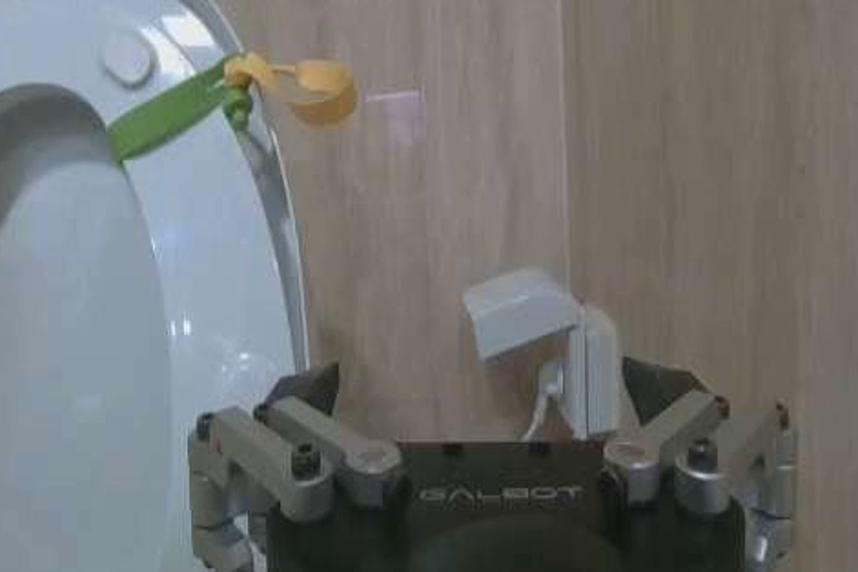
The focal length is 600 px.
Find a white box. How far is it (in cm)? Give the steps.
Position in the image: (540, 321)
Edges: (471, 326), (568, 291)
Size in pixels = sqrt((568 - 471)^2 + (326 - 291)^2) = 103 px
Physical size: about 11.3 cm
Distance = focal length * physical size / size in pixels = 600 * 11.3 / 103 = 65.8 cm
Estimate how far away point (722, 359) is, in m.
0.460
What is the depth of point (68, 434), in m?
0.436
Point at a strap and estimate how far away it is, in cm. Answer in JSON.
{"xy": [177, 112], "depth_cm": 42.6}
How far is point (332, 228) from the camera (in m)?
0.749
